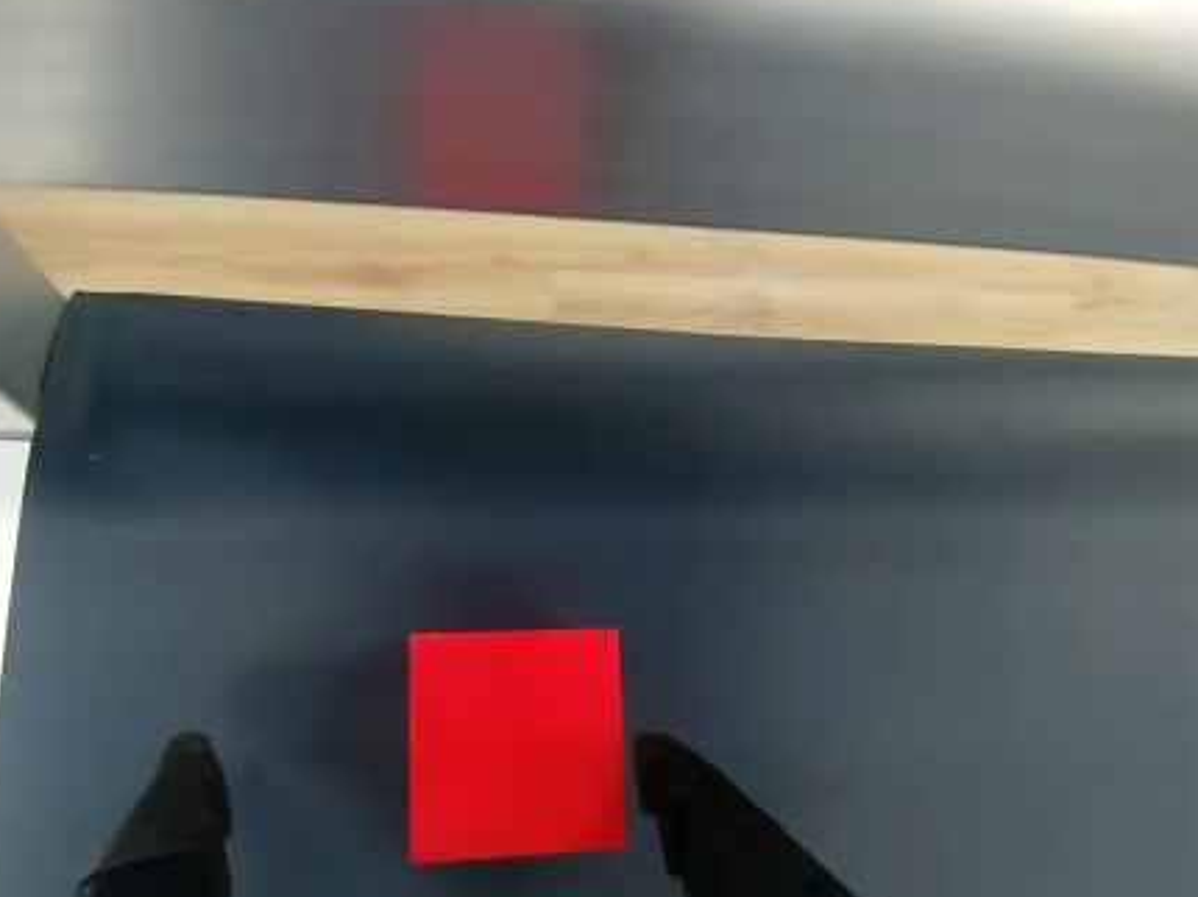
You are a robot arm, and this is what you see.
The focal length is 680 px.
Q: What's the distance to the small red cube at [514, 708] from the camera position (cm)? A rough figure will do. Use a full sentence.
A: Relative to the camera, the small red cube at [514, 708] sits at a depth of 10 centimeters.
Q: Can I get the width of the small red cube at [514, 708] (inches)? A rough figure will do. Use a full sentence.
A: A grasp on the small red cube at [514, 708] requires a jaw opening of about 1 inch.
